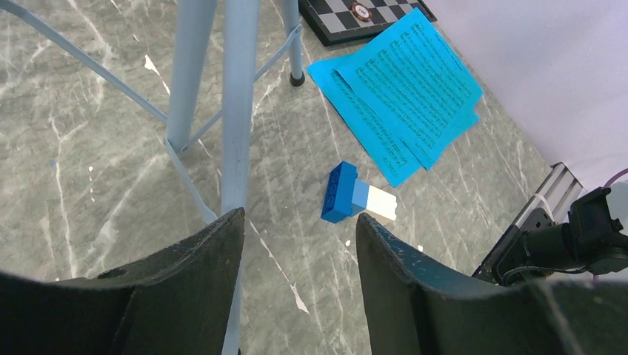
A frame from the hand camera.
Q: Estimate the distance between the camera and point 617,211. (Unit: centimetres)
A: 36.1
Q: Quick one: point 558,16 nearer the lens than point 346,172? Yes or no?
A: No
Q: Need depth of point 50,231 from the camera. (Unit: centimetres)
A: 25.1
Q: What's the camera's distance to point 512,99, in centimetres?
A: 67.8
Q: Quick one: depth of point 403,140, in centimetres?
A: 47.4
Q: From this vantage point, how far off is point 536,38, in centimetres?
A: 60.4
